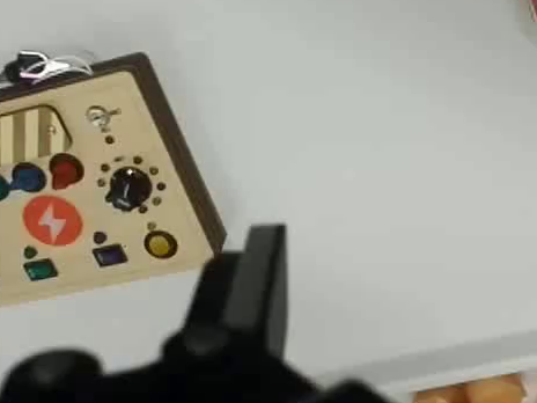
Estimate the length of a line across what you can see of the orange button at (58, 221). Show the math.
Real size ≈ 4.0 cm
Edge pixels: (23, 221), (82, 221)
Apparent size = 82 − 23 = 59 px
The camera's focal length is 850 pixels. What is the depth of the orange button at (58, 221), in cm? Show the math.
Depth = focal length × real size / apparent size = 850 × 4.0 / 59 = 57.6 cm
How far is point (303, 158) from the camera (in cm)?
56.1
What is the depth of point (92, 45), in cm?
53.2
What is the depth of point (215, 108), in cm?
54.8
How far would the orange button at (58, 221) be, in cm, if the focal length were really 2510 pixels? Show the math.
Depth = focal length × real size / apparent size = 2510 × 4.0 / 59 = 170.2 cm
